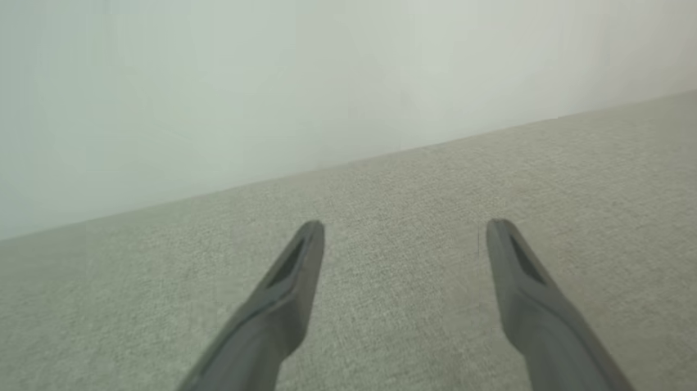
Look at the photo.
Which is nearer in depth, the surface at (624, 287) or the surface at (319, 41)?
the surface at (624, 287)
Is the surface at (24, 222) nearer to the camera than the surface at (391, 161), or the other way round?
the surface at (391, 161)
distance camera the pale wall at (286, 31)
0.418 metres
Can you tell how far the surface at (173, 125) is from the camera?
0.427 metres
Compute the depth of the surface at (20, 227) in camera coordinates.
0.427 metres
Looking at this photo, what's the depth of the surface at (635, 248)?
0.174 metres
